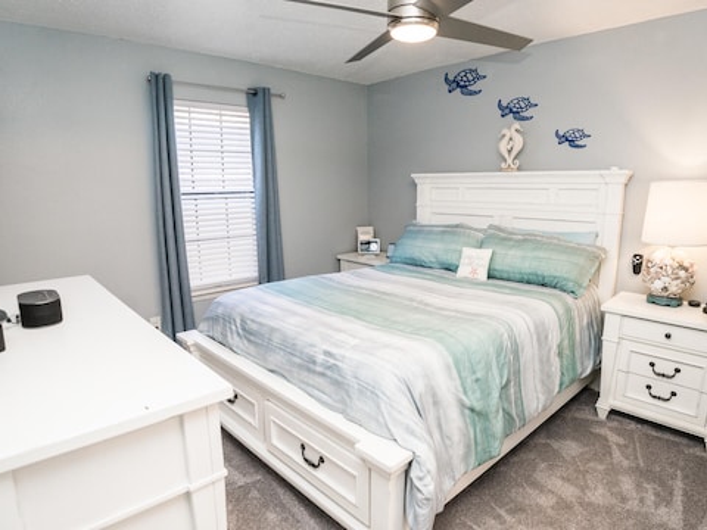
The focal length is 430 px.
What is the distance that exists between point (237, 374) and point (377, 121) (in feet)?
10.3

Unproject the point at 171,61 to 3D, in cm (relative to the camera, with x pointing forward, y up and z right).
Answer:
(324, 153, -137)

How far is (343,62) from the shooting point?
3680 mm

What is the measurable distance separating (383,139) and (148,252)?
8.19ft

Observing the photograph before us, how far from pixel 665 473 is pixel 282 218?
10.7 feet

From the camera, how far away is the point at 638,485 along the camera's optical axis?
2033 mm

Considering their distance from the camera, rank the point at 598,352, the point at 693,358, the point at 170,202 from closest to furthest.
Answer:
the point at 693,358
the point at 598,352
the point at 170,202

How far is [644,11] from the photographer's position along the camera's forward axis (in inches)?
98.8

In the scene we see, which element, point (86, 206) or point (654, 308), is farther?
point (86, 206)

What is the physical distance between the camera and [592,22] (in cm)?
271

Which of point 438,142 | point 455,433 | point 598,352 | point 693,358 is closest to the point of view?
point 455,433

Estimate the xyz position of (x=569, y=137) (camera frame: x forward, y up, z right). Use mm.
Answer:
(3063, 905, 1532)

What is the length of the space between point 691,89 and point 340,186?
2.85 meters

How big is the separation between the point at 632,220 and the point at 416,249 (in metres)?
1.47

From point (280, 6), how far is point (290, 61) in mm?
1135

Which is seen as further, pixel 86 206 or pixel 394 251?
pixel 394 251

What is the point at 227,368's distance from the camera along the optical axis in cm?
230

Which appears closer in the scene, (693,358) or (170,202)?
(693,358)

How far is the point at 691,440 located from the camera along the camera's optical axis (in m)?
2.38

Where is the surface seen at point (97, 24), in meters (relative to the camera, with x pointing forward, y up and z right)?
(2.74, 1.53, -1.63)

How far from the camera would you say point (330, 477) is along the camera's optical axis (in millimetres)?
1776

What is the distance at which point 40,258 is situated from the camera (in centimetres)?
288

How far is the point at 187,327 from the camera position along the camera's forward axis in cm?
341
